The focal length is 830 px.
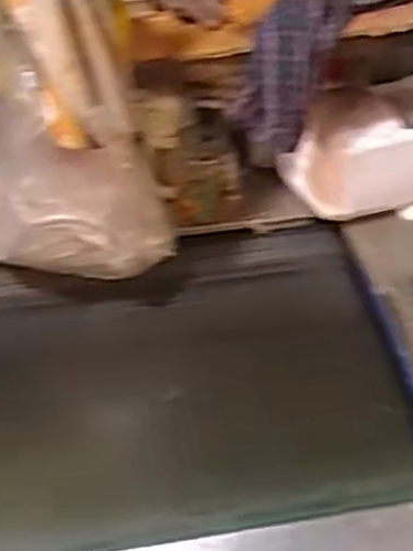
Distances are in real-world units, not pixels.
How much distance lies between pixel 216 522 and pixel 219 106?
2.065 ft

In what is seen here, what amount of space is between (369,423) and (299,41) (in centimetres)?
41.8

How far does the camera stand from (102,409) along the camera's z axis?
923 mm

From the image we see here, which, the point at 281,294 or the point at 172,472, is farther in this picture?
the point at 281,294

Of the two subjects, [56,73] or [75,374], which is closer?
[56,73]

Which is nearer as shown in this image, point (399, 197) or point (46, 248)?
point (46, 248)

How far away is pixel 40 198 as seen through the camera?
0.907 meters

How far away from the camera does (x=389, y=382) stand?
89.8cm

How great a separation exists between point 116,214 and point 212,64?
0.202m

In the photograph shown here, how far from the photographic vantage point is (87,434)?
903 mm

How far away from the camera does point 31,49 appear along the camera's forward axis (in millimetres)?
802

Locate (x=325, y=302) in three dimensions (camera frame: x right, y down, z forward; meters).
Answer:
(0.141, 0.032, 0.984)

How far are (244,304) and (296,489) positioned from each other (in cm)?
28.4

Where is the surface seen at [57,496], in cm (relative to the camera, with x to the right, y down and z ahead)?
(-14.5, 21.7, 83.2)

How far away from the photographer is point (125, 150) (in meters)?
0.868

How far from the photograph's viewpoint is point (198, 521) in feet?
2.584

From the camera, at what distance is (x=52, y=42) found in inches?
31.19

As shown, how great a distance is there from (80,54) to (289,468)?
0.441 m

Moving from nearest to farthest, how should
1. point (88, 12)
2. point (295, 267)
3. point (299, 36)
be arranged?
point (88, 12) < point (299, 36) < point (295, 267)

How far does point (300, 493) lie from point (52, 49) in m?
0.479

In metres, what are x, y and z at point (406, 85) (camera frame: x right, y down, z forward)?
(0.290, -0.275, 1.192)

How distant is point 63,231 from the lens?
36.43 inches

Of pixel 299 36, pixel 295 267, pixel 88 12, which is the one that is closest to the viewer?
pixel 88 12
